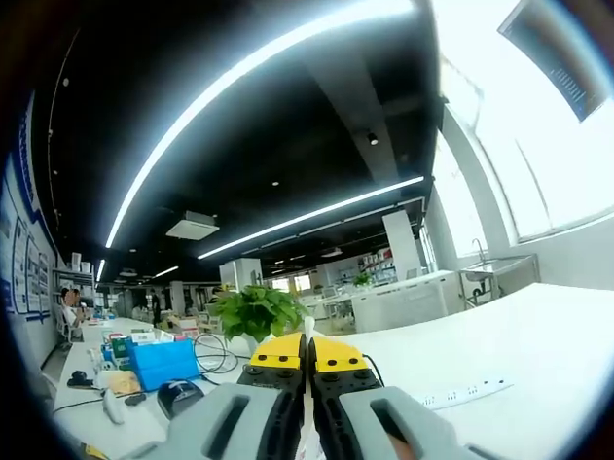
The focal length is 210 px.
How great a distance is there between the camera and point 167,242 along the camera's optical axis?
427.6cm

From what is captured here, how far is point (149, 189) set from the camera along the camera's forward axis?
2.533 metres

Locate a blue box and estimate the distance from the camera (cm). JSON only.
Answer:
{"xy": [162, 363], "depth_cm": 39.7}

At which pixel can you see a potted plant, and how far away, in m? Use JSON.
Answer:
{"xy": [258, 312], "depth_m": 0.679}

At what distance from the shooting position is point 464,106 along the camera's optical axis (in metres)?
1.304

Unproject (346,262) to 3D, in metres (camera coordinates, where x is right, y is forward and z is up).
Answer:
(0.981, 4.982, -0.790)

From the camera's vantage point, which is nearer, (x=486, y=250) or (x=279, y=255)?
(x=486, y=250)

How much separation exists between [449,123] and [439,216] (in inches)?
104.26

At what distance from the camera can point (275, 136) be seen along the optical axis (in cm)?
233.6

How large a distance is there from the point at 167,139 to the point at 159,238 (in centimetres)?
340.5

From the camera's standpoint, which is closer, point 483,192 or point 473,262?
point 483,192

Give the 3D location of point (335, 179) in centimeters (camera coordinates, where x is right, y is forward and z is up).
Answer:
(46.7, 336.9, 84.9)

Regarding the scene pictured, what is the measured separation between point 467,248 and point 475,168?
1483 millimetres

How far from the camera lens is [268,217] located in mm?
4181

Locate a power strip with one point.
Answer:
[471,390]

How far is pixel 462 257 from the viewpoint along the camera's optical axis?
2.744 meters

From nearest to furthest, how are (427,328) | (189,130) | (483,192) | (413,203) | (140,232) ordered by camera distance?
(427,328)
(483,192)
(189,130)
(140,232)
(413,203)

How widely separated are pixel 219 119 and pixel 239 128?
284mm

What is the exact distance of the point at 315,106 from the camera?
1.989m

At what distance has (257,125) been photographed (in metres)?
2.117
